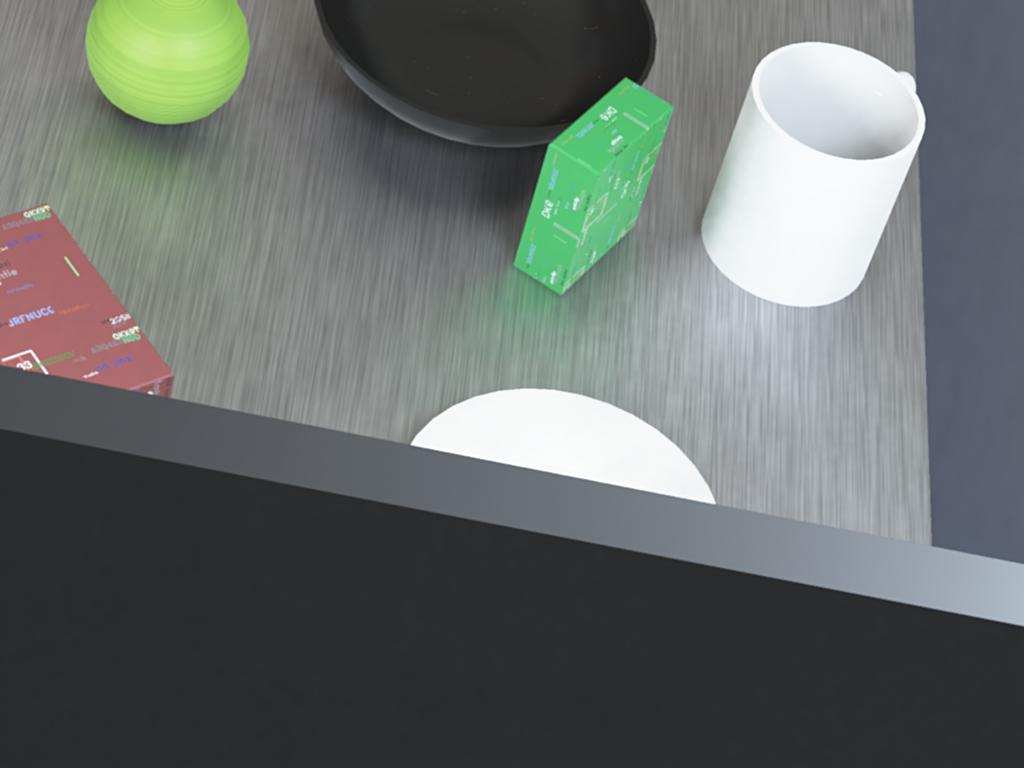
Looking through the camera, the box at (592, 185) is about 5 ft away.
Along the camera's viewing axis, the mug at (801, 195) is 5 ft out.
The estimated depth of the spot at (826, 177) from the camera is 5 ft.
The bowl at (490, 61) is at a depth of 5 ft.
